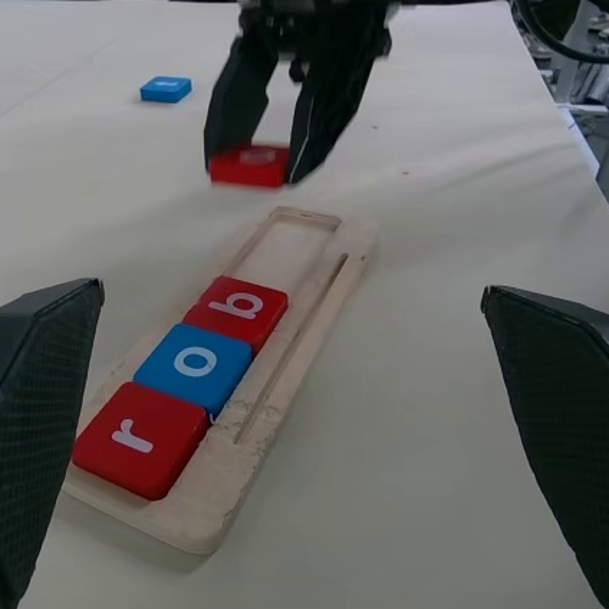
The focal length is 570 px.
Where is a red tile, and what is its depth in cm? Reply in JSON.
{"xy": [137, 444], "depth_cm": 18.1}
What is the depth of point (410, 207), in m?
0.318
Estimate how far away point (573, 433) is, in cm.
7.5
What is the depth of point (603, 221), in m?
0.302
